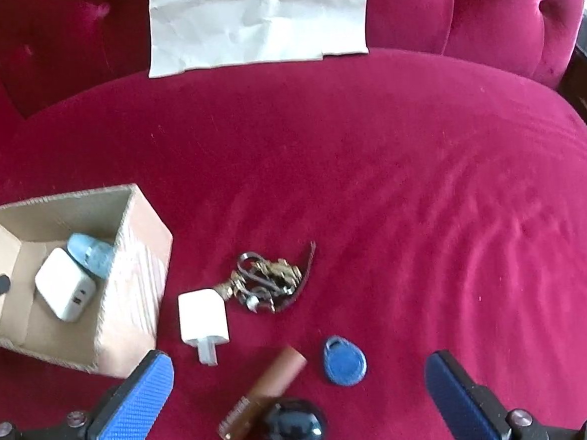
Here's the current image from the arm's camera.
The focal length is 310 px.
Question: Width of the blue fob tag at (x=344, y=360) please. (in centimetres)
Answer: 2.6 centimetres

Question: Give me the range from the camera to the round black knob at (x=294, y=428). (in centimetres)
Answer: 14.3 centimetres

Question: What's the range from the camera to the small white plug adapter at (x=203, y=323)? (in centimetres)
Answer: 18.0 centimetres

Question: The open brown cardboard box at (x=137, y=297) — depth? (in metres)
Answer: 0.172 metres

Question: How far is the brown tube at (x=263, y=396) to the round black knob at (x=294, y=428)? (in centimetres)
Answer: 3.2 centimetres

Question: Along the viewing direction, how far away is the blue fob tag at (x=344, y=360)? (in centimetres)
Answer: 17.7 centimetres

